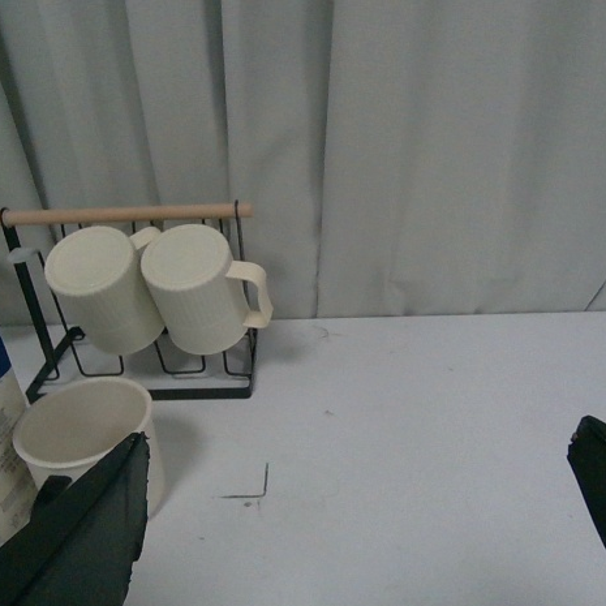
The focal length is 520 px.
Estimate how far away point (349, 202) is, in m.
0.53
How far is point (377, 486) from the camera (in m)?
0.42
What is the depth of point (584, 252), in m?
0.57
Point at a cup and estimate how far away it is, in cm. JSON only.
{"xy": [91, 270], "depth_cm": 42.1}
